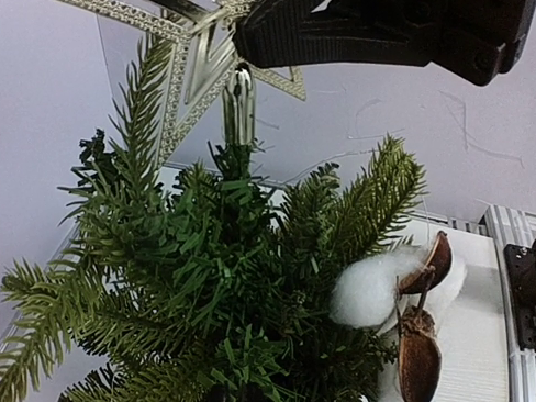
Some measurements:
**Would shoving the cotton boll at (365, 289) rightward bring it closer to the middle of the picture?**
no

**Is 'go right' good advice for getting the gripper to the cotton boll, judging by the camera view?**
yes

